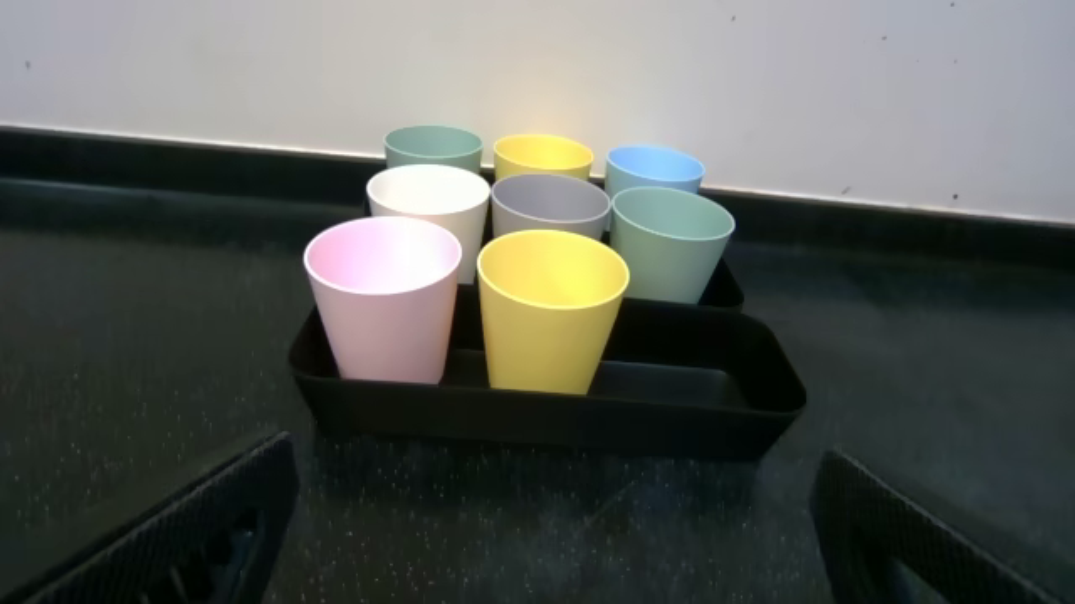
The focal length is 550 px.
**Question:** How far is the black tray at x=699, y=351 from where the picture was taken?
(A) 17.6 cm
(B) 4.9 cm
(C) 33.4 cm
(D) 9.3 cm
**Answer:** C

**Question:** The green cup at x=669, y=265 is how far from the camera?
(A) 31.9 cm
(B) 19.2 cm
**Answer:** A

**Question:** How much jaw opening does the green cup at x=669, y=265 require?
(A) 10.0 cm
(B) 6.5 cm
**Answer:** B

**Question:** How far does the camera sit from the yellow cup at x=555, y=275?
(A) 108.8 cm
(B) 205.7 cm
(C) 57.5 cm
(D) 30.4 cm
**Answer:** D

